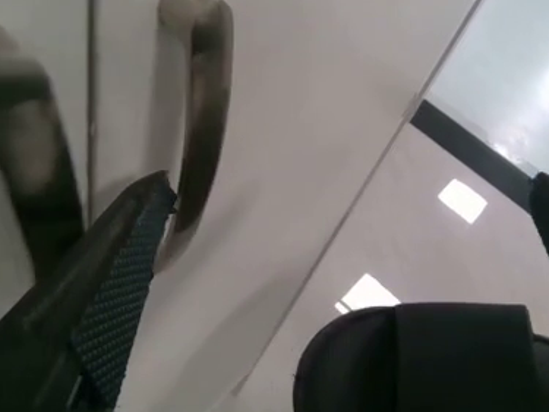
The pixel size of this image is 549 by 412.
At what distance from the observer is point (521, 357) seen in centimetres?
24.1

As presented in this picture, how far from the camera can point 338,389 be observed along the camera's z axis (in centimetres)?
26.1

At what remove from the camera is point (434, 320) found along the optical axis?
0.266 m

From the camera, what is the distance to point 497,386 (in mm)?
238
